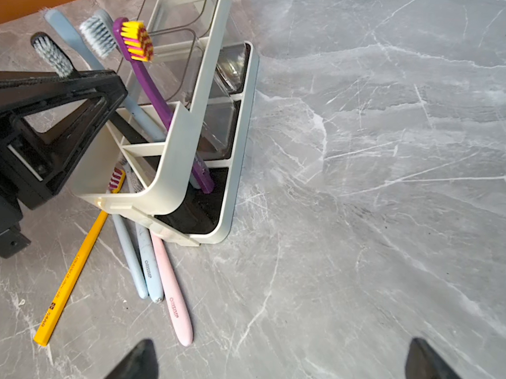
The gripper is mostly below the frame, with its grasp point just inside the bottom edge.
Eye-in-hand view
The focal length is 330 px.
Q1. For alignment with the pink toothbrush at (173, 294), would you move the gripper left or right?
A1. That's left.

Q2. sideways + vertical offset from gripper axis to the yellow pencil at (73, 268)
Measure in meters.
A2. To line the gripper up with the yellow pencil at (73, 268) in its own frame, it should move 0.224 meters to the left and 0.161 meters down.

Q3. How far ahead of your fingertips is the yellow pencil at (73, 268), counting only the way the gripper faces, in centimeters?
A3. Around 20.9 centimeters to go.

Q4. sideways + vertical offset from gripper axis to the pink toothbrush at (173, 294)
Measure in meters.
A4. The sideways and vertical offset from the gripper's axis to the pink toothbrush at (173, 294) is 0.100 meters to the left and 0.144 meters down.

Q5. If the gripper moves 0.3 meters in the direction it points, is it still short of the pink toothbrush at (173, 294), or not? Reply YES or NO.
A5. NO

